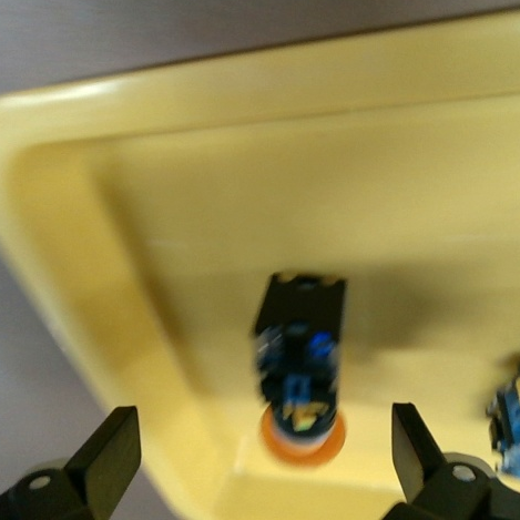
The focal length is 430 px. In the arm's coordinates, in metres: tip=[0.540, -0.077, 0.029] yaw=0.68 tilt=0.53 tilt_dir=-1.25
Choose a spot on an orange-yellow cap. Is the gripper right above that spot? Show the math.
Orange-yellow cap: pixel (301, 451)
Spot straight below the gripper: (265, 411)
Gap right in the picture ≈ 0.014 m
Gap up in the picture ≈ -0.023 m
Picture right, in the arm's axes = (cos(yaw), sin(yaw)) = (cos(0.68), sin(0.68)) = (0.778, 0.629)
Picture up, in the arm's axes = (-sin(yaw), cos(yaw)) = (-0.629, 0.778)
Move = gap right × picture right + gap up × picture up = 0.014 × (0.778, 0.629) + (-0.023) × (-0.629, 0.778) = (0.025, -0.009) m
New position = tip + move = (0.540, -0.077) + (0.025, -0.009) = (0.565, -0.086) m
Distance to move = √(0.025² + (-0.009)²) = 0.027 m
Lined up (within 0.02 m)? 0.027 ≥ 0.02, so no
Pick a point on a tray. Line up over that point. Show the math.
Tray: pixel (160, 187)
Spot straight below the gripper: (265, 411)
Gap right in the picture ≈ -0.043 m
Gap up in the picture ≈ 0.074 m
Picture right, in the arm's axes = (cos(yaw), sin(yaw)) = (cos(0.68), sin(0.68)) = (0.778, 0.629)
Picture up, in the arm's axes = (-sin(yaw), cos(yaw)) = (-0.629, 0.778)
Move = gap right × picture right + gap up × picture up = -0.043 × (0.778, 0.629) + 0.074 × (-0.629, 0.778) = (-0.080, 0.031) m
New position = tip + move = (0.540, -0.077) + (-0.080, 0.031) = (0.460, -0.046) m
Distance to move = √((-0.080)² + 0.031²) = 0.086 m
Lined up before moving (within 0.02 m)? 0.086 ≥ 0.02, so no
